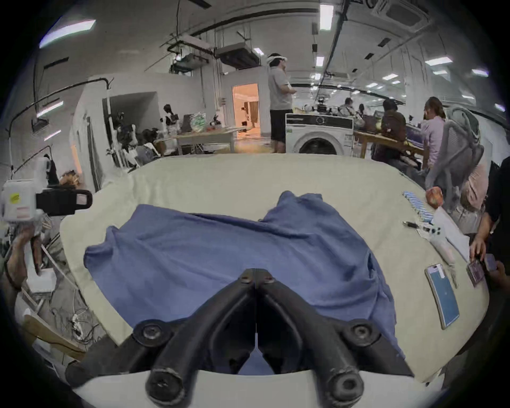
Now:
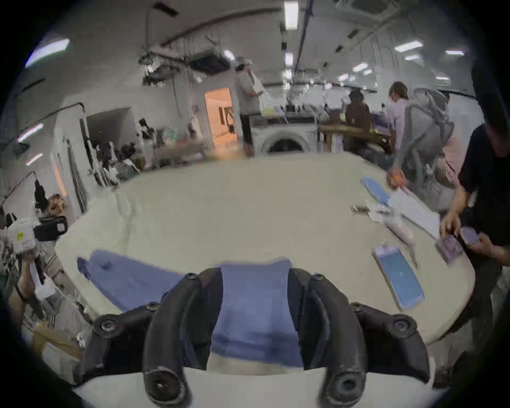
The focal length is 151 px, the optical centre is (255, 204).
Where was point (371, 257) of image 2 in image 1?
[423, 275]
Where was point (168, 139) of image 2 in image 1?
[196, 125]
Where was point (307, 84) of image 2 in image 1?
[334, 88]
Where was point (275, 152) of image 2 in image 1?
[308, 152]
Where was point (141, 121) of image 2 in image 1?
[166, 107]
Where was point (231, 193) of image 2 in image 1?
[272, 189]
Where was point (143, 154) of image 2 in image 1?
[165, 139]
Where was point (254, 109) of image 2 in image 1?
[286, 106]
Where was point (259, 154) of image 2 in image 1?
[292, 152]
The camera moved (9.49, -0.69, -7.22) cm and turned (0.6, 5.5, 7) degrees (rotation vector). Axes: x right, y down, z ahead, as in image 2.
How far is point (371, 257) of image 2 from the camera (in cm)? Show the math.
Same point in image 1: (423, 275)
Lens distortion: too large to triangulate
Depth ≈ 24.8 cm
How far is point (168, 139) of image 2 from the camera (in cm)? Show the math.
Same point in image 1: (196, 125)
Lens distortion: too large to triangulate
Depth ≈ 117.5 cm
